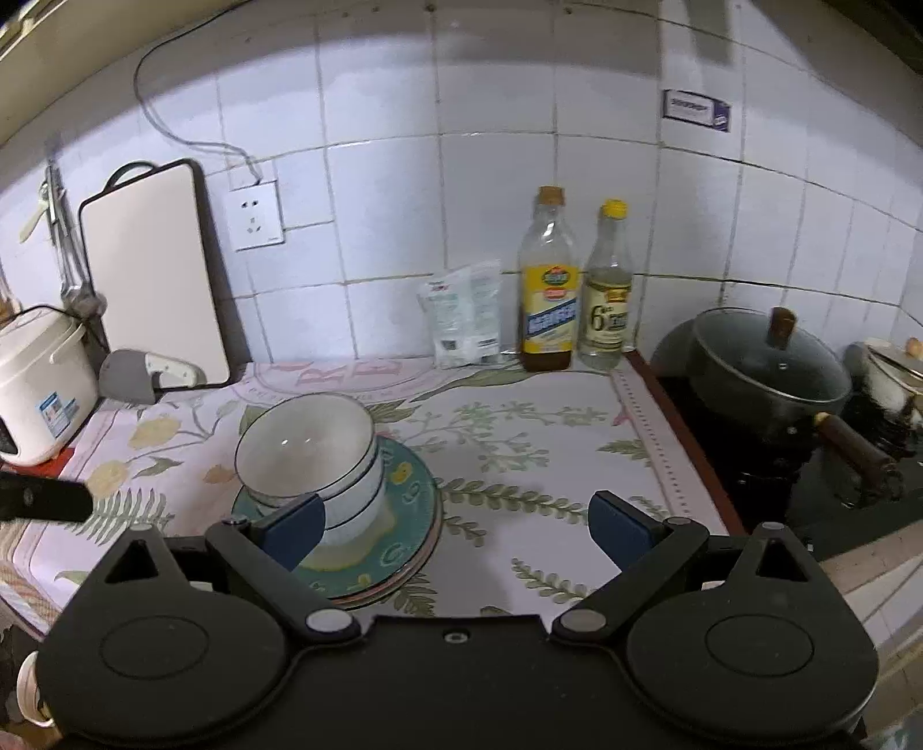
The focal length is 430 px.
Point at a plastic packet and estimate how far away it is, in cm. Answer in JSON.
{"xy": [464, 318], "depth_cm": 60.3}
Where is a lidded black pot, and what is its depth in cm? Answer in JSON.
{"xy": [767, 363], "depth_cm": 43.6}
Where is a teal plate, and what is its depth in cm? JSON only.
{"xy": [413, 508], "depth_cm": 39.2}
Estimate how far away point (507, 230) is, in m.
0.57
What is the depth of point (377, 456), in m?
0.34
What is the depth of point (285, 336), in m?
0.66
